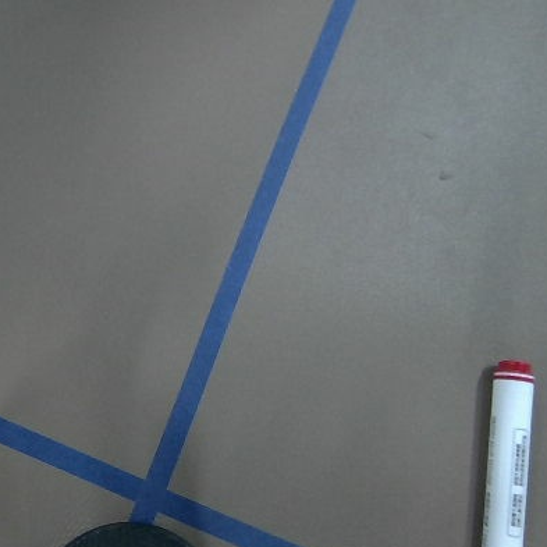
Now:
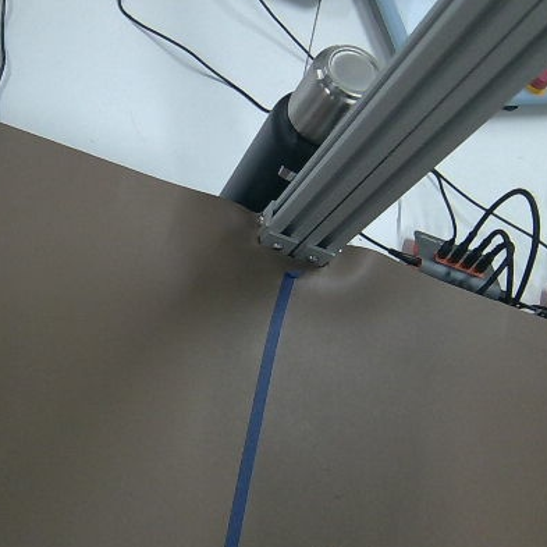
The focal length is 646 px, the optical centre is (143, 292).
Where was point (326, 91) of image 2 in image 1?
out of view
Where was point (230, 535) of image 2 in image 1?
[253, 209]
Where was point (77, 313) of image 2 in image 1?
out of view
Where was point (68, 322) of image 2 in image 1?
out of view
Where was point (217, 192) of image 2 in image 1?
out of view
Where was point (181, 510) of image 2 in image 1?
[181, 164]
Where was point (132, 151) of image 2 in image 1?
out of view
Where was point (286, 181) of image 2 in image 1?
out of view
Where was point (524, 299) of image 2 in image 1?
out of view
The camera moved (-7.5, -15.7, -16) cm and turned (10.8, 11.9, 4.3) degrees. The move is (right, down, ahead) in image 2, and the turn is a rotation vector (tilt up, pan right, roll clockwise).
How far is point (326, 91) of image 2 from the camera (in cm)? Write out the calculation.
Same point in image 1: out of view, so can't triangulate
Depth by eye: about 46.7 cm
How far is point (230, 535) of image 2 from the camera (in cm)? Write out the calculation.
Same point in image 1: (253, 209)
Lens distortion: small
Corrected for the turn = (253, 209) rotated by (-10.8, -11.9, -4.3) degrees = (115, 329)
Disparity in y = 329 - 535 = -206 px
Pixels from centre = 329 - 292 = 37 px
Depth = (focal length * move down - pixels from centre * move ahead) / disparity = (646 * (-15.7) - 37 * (-16)) / (-206) = (-10142.2 - (-592)) / (-206) = -9550.2 / (-206) = 46.4 cm
